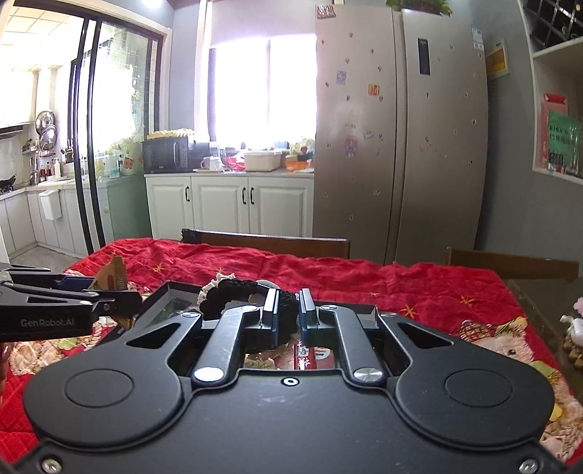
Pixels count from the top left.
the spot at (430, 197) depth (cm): 122.5
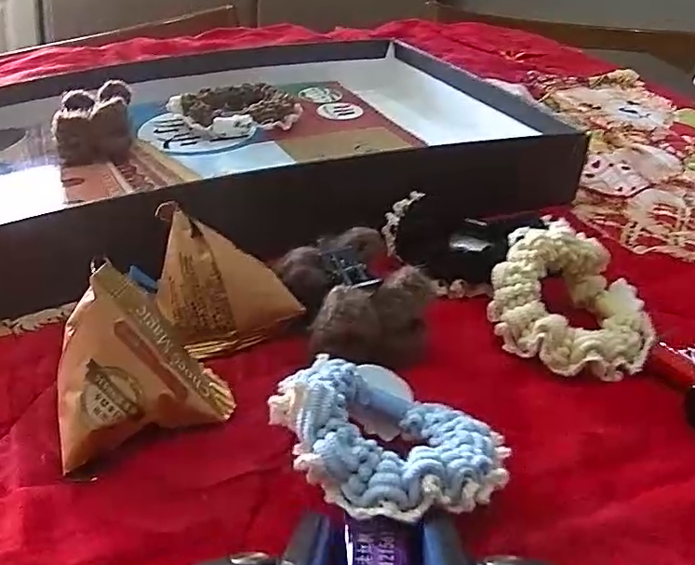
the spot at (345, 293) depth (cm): 22.7
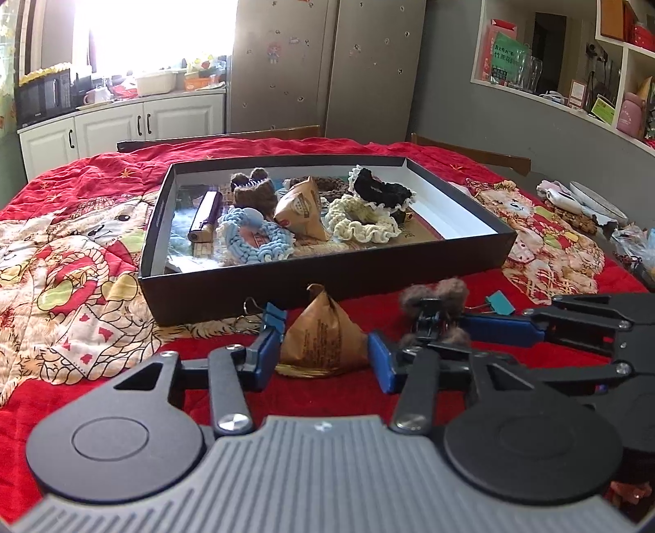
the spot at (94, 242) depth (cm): 24.3
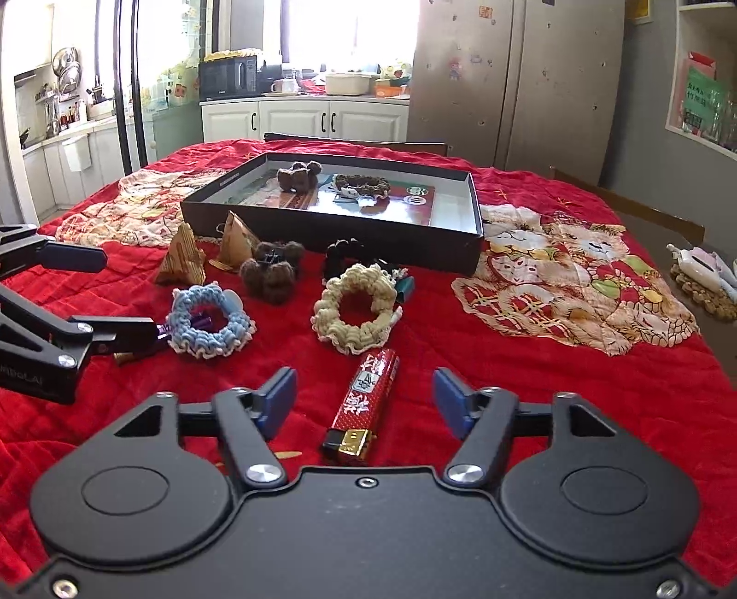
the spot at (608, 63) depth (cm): 93.9
